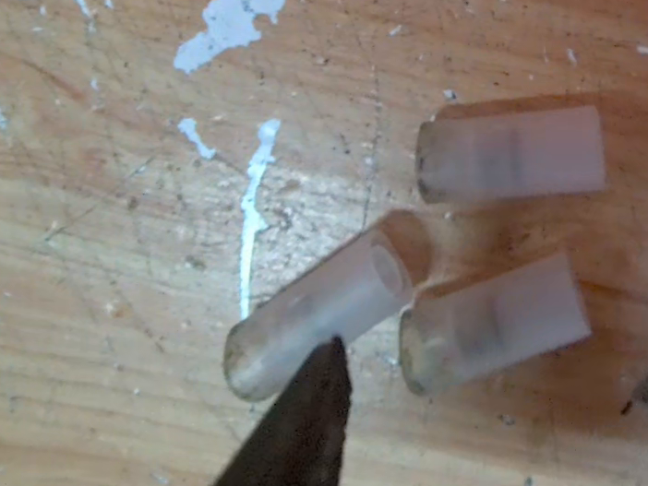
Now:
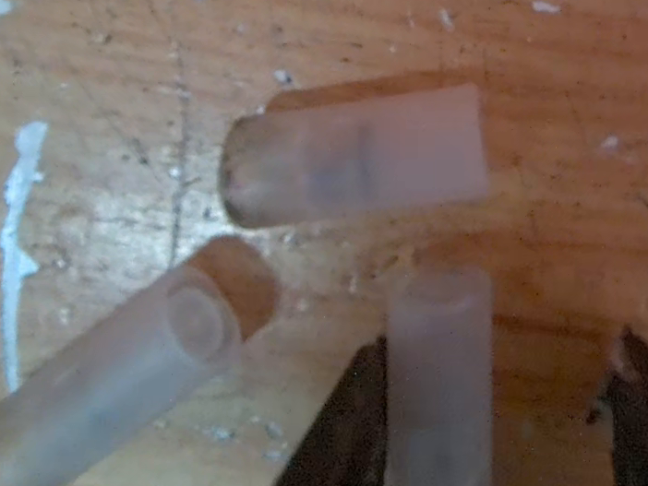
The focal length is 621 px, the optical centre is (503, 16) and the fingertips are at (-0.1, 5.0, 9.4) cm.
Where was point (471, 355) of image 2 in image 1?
[568, 318]
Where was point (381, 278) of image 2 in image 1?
[516, 250]
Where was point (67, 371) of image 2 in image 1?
[297, 297]
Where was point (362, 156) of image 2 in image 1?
[513, 155]
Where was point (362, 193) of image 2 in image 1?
[513, 182]
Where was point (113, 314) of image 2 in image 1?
[319, 263]
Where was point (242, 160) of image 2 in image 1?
[429, 151]
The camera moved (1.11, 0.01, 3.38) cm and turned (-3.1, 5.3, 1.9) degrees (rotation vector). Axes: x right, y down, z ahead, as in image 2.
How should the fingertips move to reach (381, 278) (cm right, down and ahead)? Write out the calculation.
Match in image 1: (516, 250)
Lens distortion: small
Corrected for the turn = (516, 250) rotated by (3.1, -5.3, -1.9) degrees = (466, 213)
Shift in x = 466 - 381 = 85 px
Pixels from centre = 466 - 503 = -37 px
Depth = (focal length * move right - pixels from centre * move ahead) / shift = (621 * 1.11 - (-37) * 3.38) / 85 = (689.31 - (-125.06)) / 85 = 814.37 / 85 = 9.6 cm
Right of the camera ~ -1.9 cm
Down from the camera ~ 3.8 cm
From the fingertips = (right, down, depth) - fingertips = (-1.9, 3.8, 9.6) - (-0.1, 5.0, 9.4) = (-1.8, -1.2, 0.2) cm
Would closing now pinch that exact spot? maybe
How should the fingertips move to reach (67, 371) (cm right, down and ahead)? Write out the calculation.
Match in image 1: (297, 297)
Lens distortion: small
Corrected for the turn = (297, 297) rotated by (3.1, -5.3, -1.9) degrees = (246, 274)
Shift in x = 246 - 67 = 179 px
Pixels from centre = 246 - 503 = -257 px
Depth = (focal length * move right - pixels from centre * move ahead) / shift = (621 * 1.11 - (-257) * 3.38) / 179 = (689.31 - (-868.66)) / 179 = 1557.97 / 179 = 8.7 cm
Right of the camera ~ -6.1 cm
Down from the camera ~ 4.7 cm
From the fingertips = (right, down, depth) - fingertips = (-6.1, 4.7, 8.7) - (-0.1, 5.0, 9.4) = (-6.0, -0.3, -0.7) cm
Would closing now pinch that exact spot? no
